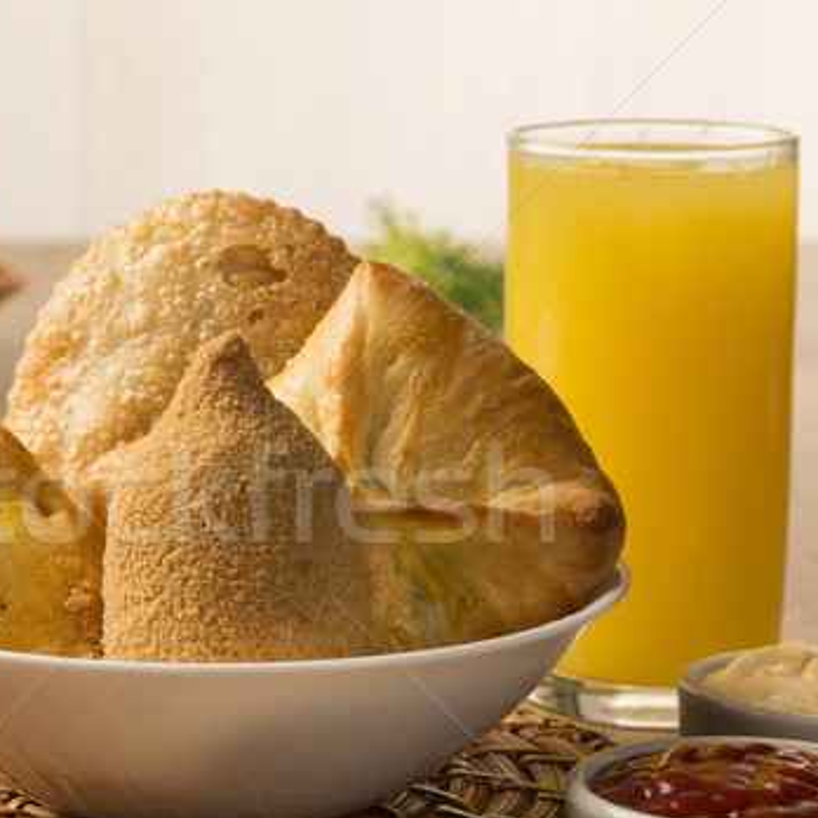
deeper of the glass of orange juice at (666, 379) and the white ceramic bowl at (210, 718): glass of orange juice
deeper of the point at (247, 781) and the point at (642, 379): point at (642, 379)
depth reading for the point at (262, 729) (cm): 53.9
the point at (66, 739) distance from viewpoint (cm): 54.5
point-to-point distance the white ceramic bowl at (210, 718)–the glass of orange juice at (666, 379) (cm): 19.8
